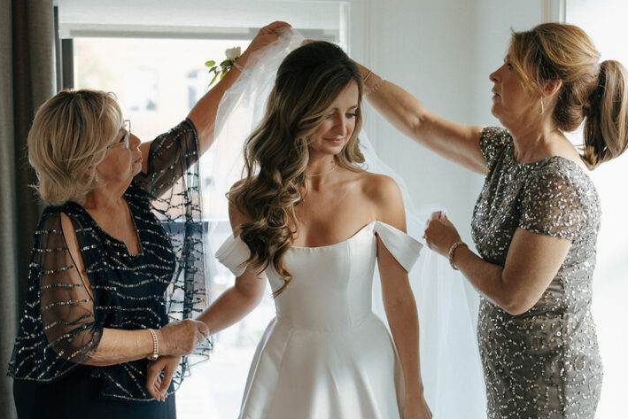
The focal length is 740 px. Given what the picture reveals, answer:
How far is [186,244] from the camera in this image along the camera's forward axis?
196 cm

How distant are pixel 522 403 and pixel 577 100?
2.40 ft

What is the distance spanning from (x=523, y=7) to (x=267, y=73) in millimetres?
1041

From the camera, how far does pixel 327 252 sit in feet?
5.69

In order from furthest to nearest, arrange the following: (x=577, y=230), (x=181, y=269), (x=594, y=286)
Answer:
(x=594, y=286) → (x=181, y=269) → (x=577, y=230)

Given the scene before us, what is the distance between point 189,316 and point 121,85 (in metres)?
1.29

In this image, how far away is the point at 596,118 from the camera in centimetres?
174

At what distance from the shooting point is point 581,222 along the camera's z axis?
165 cm

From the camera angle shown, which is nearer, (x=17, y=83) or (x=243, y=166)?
(x=243, y=166)

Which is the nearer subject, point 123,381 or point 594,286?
point 123,381

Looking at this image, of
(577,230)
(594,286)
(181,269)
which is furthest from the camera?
(594,286)

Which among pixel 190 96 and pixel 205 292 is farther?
pixel 190 96

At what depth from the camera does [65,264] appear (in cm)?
167

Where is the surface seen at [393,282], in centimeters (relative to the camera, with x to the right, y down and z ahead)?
(20, 18, 181)

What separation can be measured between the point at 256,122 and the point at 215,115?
0.11 metres

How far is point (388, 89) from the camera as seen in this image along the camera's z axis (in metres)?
2.24

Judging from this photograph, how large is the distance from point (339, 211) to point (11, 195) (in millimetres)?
1313

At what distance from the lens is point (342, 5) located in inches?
113

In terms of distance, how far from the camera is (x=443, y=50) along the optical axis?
2925 mm

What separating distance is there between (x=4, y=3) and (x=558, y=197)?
1.89 meters

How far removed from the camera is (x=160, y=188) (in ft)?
6.44

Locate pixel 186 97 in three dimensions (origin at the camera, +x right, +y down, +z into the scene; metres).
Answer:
(-0.51, -0.45, 2.97)

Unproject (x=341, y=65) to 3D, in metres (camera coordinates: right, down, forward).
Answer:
(0.07, -0.34, 1.75)
